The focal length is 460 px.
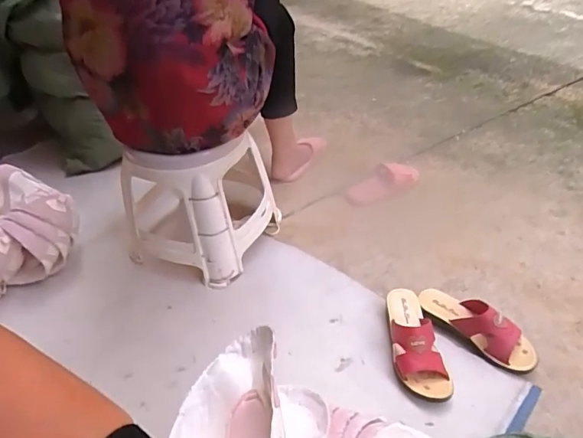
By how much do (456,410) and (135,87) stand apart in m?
0.755

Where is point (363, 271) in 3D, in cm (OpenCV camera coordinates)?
(16.1, 11.7, 101.9)

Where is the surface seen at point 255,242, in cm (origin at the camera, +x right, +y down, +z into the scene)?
(-8.5, 5.6, 109.9)

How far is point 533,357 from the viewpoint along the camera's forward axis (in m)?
0.821

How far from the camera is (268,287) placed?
3.227 ft

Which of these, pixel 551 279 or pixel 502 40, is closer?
pixel 551 279

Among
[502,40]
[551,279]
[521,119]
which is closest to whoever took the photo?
[551,279]

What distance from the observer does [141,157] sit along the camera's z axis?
88.4cm

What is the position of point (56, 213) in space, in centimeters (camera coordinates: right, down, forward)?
(-50.6, -1.2, 98.6)

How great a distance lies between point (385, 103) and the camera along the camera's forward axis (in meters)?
1.593

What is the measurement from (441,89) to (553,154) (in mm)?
492

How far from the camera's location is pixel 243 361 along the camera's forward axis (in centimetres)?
54.5

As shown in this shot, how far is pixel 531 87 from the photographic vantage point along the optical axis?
5.461 feet

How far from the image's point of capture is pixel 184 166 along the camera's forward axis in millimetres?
877

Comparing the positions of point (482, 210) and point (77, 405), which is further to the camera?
point (482, 210)

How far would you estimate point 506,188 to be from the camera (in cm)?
123.6

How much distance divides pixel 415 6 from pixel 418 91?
1.094 meters

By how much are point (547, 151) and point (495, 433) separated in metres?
0.954

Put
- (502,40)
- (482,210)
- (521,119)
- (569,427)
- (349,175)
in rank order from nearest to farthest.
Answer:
(569,427) → (482,210) → (349,175) → (521,119) → (502,40)

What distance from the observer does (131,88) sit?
2.514ft

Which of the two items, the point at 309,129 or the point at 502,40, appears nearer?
the point at 309,129

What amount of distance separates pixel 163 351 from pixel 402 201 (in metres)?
0.714

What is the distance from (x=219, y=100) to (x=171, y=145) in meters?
0.135
